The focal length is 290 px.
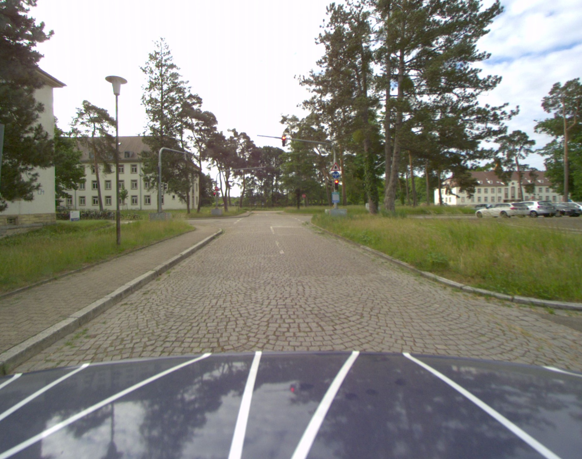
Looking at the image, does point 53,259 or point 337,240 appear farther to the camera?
point 337,240

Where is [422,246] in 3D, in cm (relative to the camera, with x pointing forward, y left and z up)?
(850, -355, -44)

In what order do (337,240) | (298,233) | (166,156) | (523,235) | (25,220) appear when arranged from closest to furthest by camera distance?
1. (523,235)
2. (337,240)
3. (298,233)
4. (25,220)
5. (166,156)

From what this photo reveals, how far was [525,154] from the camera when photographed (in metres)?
85.6

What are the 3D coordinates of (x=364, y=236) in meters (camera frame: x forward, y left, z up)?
(12.21, -2.88, -0.24)

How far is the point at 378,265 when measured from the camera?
27.8 ft

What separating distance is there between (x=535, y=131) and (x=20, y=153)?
9716 centimetres

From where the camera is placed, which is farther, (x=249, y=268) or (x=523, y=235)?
(x=523, y=235)

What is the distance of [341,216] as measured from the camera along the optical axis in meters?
21.8

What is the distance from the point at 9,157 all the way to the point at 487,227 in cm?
1653

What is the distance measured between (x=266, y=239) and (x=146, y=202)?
2230 inches

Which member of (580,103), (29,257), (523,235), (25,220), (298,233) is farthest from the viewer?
(580,103)

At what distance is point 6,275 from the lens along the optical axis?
4948 mm

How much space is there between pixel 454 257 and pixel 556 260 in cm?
174

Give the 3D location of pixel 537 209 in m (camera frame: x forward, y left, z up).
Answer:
(28.65, -21.90, 1.98)

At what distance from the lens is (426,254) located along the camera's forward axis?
7.93 metres

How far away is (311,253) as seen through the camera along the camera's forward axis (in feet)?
32.8

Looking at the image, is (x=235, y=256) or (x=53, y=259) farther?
(x=235, y=256)

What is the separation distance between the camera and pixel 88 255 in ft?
24.5

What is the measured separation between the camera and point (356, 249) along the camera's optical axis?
37.1ft

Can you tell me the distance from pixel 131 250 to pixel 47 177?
1929cm

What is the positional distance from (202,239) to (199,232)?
11.2 feet

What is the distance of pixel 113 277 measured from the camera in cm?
620
